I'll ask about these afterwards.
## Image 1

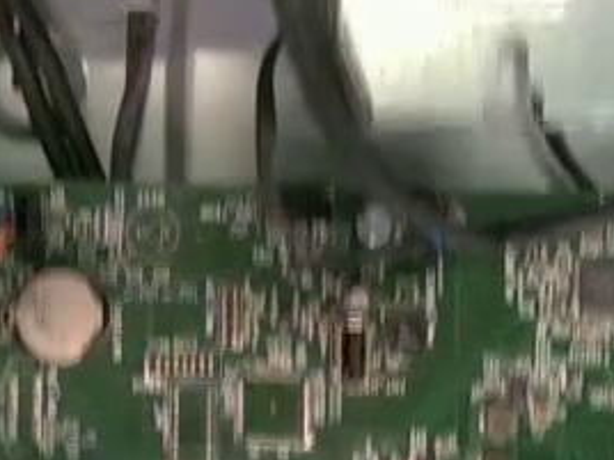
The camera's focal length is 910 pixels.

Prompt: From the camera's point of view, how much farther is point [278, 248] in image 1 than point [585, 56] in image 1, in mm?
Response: 80 mm

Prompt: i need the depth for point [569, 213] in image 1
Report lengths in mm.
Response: 204 mm

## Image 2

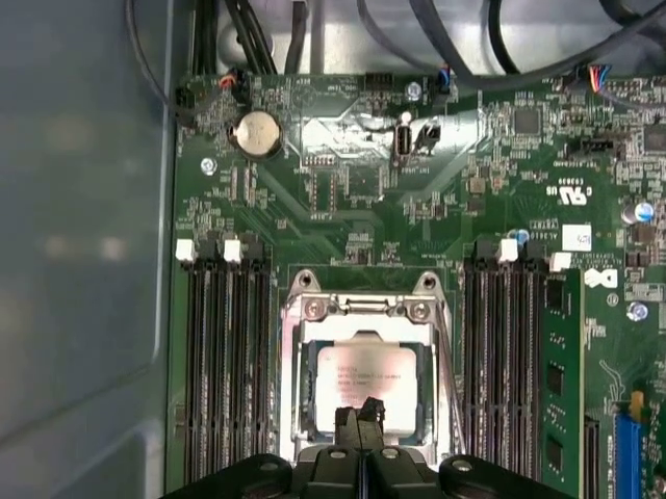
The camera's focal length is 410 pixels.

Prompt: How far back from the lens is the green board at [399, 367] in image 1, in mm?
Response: 212 mm

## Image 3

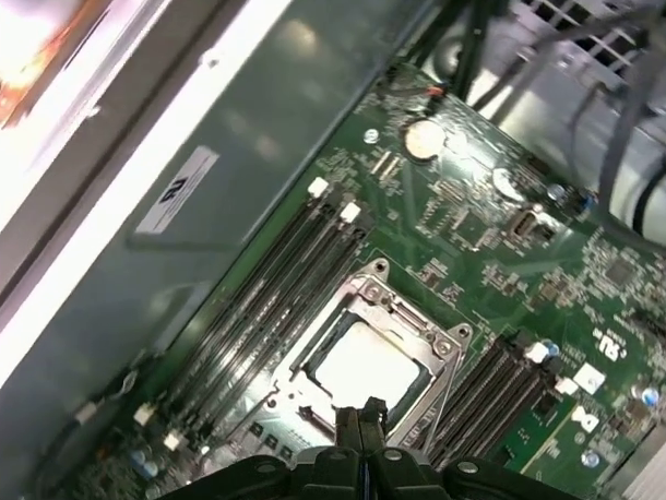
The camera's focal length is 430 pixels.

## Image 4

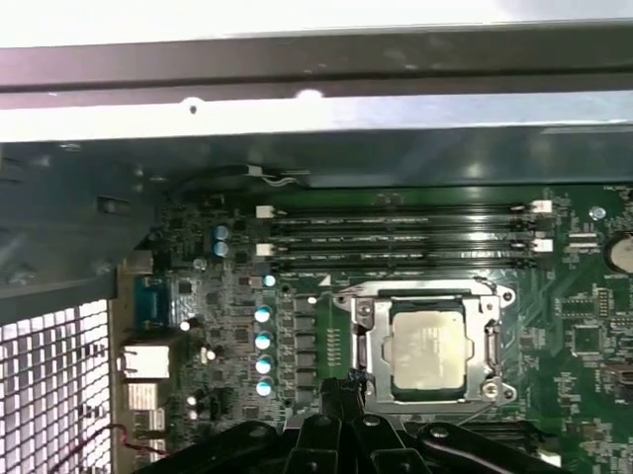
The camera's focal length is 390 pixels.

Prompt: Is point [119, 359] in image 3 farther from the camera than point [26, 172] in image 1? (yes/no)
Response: no

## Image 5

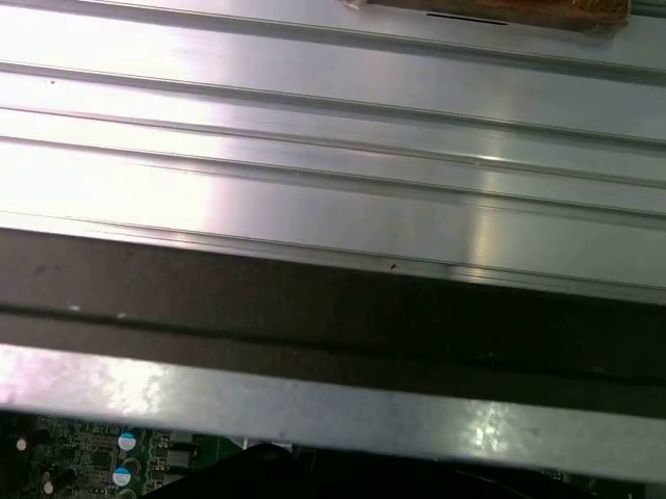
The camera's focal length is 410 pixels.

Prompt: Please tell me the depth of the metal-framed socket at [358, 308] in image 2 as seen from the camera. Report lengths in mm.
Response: 182 mm

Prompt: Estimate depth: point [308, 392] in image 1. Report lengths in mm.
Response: 211 mm

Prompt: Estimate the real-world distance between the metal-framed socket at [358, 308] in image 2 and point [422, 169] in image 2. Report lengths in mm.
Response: 71 mm

